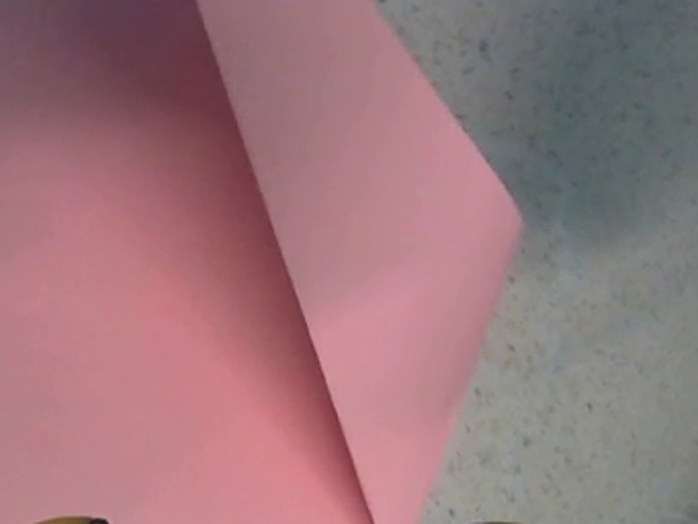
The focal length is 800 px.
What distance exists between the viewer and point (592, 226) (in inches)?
11.75

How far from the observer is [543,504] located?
0.32 m

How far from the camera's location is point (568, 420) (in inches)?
12.47

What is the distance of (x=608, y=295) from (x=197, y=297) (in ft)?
0.69

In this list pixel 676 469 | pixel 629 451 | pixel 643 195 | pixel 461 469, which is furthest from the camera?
pixel 676 469

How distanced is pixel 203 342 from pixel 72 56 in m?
0.06

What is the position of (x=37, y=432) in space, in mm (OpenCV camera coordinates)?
(-56, 31, 138)

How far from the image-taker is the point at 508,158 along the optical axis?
0.24 metres

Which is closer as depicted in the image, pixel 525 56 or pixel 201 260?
pixel 201 260

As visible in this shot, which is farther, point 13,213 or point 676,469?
point 676,469

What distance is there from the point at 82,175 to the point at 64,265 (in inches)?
0.63

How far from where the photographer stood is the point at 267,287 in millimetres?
175

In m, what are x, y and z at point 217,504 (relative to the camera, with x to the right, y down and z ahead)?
(-0.029, 0.054, 0.176)

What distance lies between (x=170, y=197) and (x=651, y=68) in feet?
0.74

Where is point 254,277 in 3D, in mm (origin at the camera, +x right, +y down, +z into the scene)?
(-21, 3, 172)

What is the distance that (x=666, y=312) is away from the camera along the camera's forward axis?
37.7cm

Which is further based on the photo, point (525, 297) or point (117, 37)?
point (525, 297)

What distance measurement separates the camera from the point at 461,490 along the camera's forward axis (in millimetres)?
263

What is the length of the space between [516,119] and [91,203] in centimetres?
14.5

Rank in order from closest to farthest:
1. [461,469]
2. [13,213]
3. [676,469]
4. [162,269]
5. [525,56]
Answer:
1. [13,213]
2. [162,269]
3. [525,56]
4. [461,469]
5. [676,469]

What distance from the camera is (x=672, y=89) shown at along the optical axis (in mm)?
329

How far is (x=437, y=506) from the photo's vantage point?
253 mm

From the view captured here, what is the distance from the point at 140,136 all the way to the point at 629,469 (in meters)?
0.32
